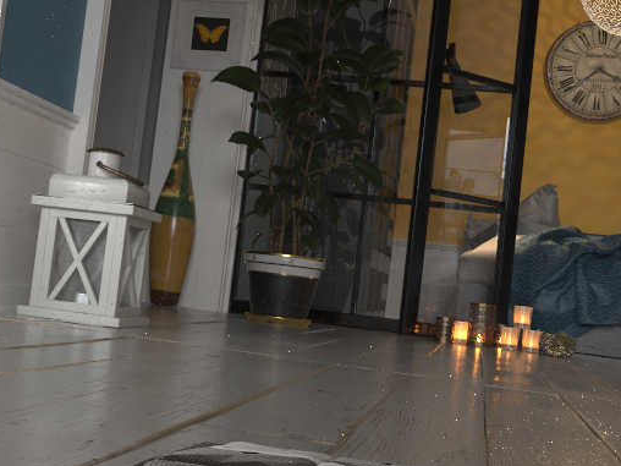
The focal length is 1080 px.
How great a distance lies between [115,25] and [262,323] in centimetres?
225

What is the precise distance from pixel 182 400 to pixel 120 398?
3.6 inches

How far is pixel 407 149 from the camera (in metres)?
5.32

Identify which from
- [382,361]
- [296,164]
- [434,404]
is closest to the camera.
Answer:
[434,404]

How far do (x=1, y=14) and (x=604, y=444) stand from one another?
1857mm

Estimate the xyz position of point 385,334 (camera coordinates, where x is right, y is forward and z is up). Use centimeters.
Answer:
(33, 492, -45)

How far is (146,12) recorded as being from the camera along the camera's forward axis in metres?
5.79

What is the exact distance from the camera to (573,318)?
18.2 ft

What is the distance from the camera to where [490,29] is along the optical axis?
16.7 ft

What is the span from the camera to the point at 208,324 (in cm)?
371

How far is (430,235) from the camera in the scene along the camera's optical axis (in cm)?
490

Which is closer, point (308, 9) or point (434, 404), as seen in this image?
point (434, 404)

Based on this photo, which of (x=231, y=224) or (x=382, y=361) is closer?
(x=382, y=361)

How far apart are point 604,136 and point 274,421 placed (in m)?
6.89

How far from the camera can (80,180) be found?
9.37 ft

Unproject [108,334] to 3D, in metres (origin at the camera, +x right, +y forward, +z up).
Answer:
(-0.46, 2.44, -0.23)

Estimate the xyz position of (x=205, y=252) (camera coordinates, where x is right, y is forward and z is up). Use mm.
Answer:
(-513, 5279, -95)

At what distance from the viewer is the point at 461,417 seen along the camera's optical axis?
1609 mm

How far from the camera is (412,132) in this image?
5.32 meters

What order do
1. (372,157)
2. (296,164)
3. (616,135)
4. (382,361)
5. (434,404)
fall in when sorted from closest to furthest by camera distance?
(434,404) → (382,361) → (296,164) → (372,157) → (616,135)

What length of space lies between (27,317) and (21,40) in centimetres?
74

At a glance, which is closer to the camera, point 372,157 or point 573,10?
point 372,157

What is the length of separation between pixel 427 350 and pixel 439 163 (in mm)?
1348
